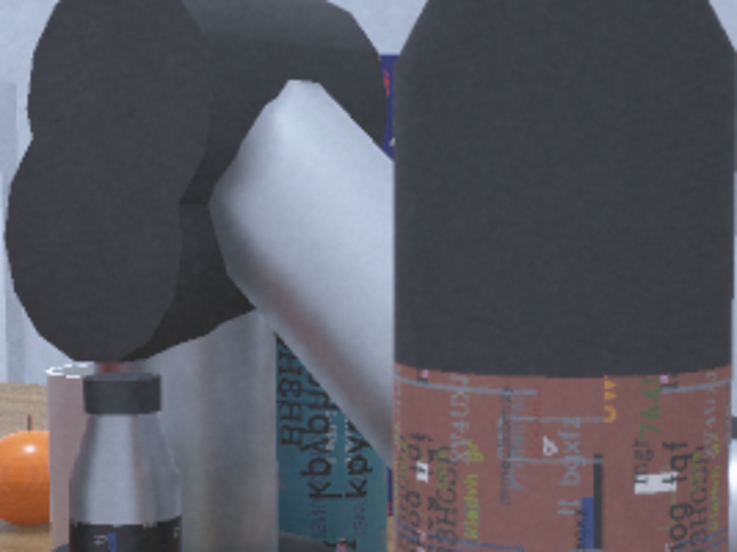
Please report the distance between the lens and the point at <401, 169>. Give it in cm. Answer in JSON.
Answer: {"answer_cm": 40.3}
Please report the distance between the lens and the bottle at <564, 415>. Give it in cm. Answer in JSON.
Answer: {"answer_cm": 37.5}
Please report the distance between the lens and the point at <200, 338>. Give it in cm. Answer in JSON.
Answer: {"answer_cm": 66.9}
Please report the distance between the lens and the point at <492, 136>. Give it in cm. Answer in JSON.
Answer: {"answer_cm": 37.7}
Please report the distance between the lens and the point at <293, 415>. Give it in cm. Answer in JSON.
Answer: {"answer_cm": 77.6}
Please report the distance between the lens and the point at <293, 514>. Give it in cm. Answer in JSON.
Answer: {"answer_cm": 77.8}
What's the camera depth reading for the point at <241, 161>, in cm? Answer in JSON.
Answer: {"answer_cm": 63.3}
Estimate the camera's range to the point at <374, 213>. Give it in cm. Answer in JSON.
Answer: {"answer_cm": 61.3}
